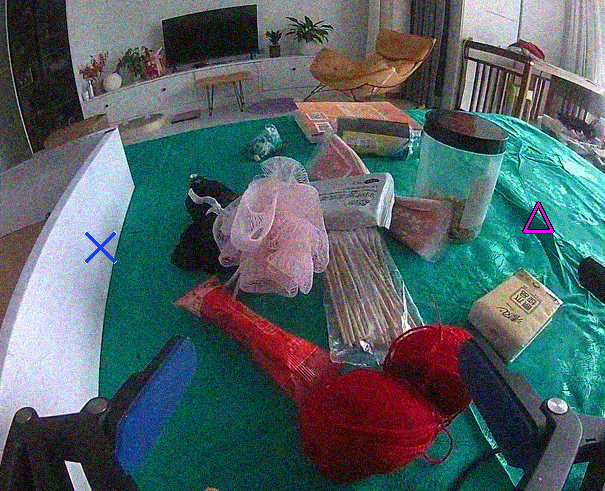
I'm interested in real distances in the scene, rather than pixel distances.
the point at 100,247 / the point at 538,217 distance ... 485mm
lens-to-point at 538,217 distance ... 295mm
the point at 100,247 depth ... 258mm
